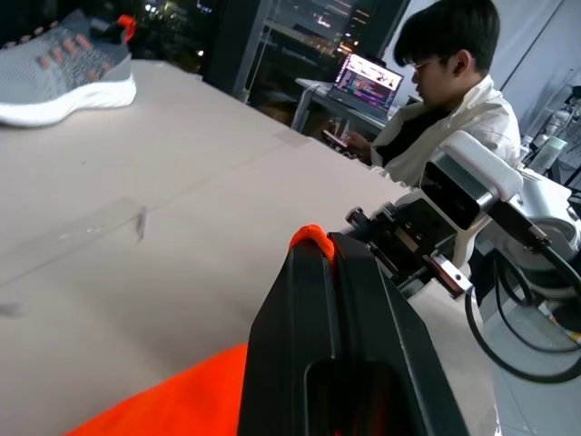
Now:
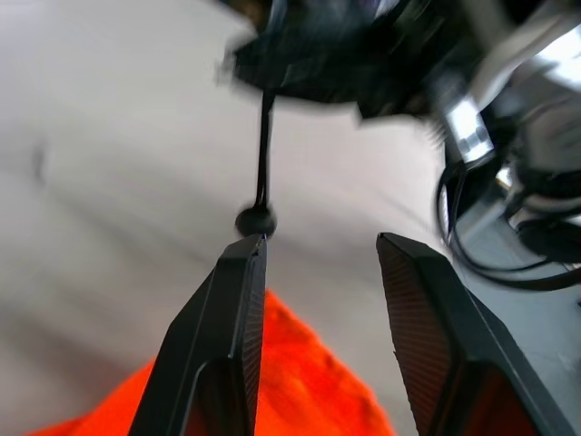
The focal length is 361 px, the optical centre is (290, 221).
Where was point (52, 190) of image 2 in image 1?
[146, 246]
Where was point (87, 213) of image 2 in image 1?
[174, 265]
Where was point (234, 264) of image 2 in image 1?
on the gripper
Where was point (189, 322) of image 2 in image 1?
on the gripper
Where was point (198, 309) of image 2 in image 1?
on the gripper
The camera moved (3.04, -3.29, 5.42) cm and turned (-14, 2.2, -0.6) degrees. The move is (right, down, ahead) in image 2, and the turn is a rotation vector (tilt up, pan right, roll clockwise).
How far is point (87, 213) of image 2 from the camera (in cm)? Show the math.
Same point in image 1: (174, 265)
Lens distortion: small
Corrected for the turn = (174, 265) rotated by (14, -2.2, 0.6) degrees = (158, 175)
Disparity in x = 158 - 87 = 71 px
Pixels from centre = 158 - 290 = -132 px
Depth = (focal length * move right - pixels from centre * move ahead) / disparity = (361 * 3.04 - (-132) * 5.42) / 71 = (1097.44 - (-715.44)) / 71 = 1812.88 / 71 = 25.5 cm
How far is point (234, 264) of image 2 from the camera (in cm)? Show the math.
Same point in image 1: it moves with the camera, so can't triangulate
Depth by eye: about 7.6 cm
